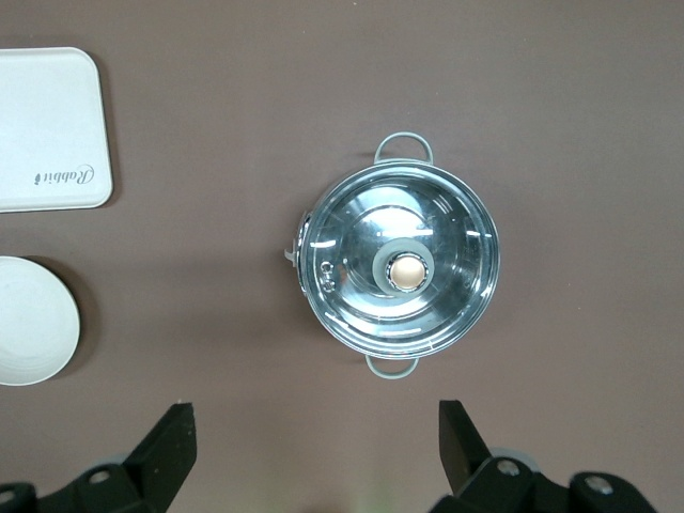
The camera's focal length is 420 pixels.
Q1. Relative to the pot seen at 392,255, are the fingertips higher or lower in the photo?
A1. The fingertips are lower in the photo.

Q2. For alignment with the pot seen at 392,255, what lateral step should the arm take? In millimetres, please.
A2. I'd say 67 mm right.

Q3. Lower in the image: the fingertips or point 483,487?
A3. Point 483,487 is lower in the image.

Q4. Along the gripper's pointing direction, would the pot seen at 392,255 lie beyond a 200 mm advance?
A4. yes

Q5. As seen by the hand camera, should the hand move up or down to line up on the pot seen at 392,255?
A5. Up from the camera's view.

